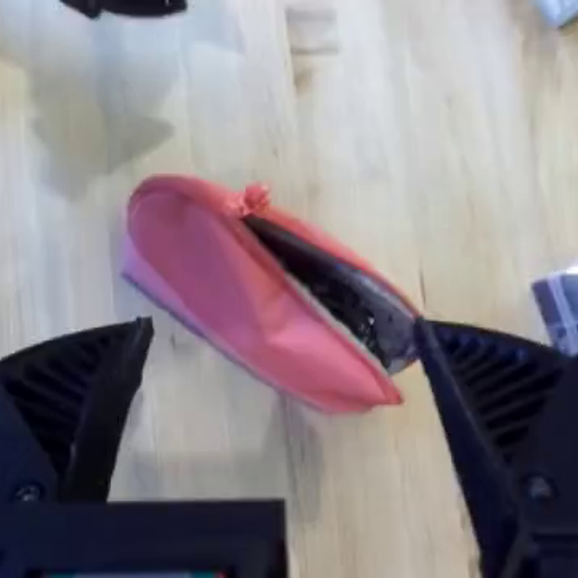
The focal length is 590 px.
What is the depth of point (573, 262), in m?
0.54
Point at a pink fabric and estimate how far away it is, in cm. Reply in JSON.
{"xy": [201, 264], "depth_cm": 38.6}
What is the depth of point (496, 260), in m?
0.52
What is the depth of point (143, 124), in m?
0.46
